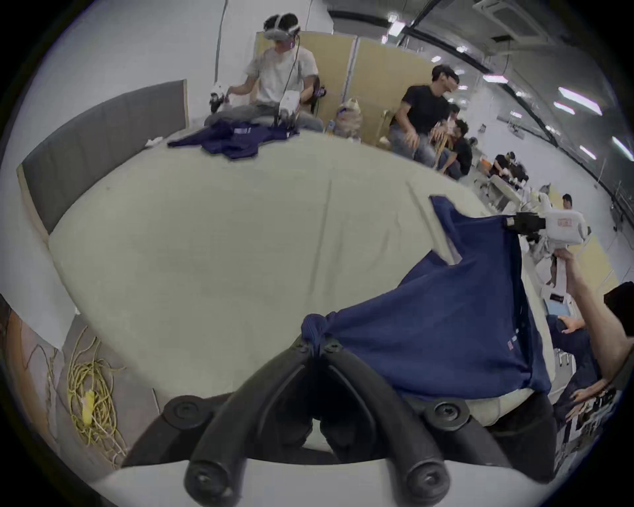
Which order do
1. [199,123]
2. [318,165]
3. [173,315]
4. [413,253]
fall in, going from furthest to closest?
[199,123], [318,165], [413,253], [173,315]

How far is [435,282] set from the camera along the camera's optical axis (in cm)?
29.5

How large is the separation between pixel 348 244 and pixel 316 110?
186.4 cm

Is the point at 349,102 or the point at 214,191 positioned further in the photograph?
the point at 349,102

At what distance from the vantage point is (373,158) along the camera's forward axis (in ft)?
2.49

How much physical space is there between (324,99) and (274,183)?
1713 millimetres

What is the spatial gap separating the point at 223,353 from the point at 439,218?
0.62m

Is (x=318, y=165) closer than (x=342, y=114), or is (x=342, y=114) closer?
(x=318, y=165)

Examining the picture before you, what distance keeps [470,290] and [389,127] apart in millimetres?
1589

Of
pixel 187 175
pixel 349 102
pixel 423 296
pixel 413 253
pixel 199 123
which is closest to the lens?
pixel 423 296

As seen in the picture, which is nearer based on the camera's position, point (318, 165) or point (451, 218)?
point (451, 218)

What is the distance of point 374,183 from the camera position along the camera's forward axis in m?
0.56

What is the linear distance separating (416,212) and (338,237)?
0.29 m

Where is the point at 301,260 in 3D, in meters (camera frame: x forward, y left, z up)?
(0.311, 0.026, -0.011)

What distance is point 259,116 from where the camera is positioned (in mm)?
1082

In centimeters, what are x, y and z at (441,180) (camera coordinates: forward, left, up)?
(82.0, -67.3, 40.1)

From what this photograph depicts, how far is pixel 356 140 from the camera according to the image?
1.53 meters

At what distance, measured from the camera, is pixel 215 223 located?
338 mm

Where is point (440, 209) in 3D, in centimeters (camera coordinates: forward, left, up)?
(51.1, -40.1, 14.5)

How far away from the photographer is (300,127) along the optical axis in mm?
967

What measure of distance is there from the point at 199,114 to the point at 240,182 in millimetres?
1318

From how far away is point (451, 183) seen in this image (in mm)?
863

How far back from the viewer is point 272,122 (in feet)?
3.50
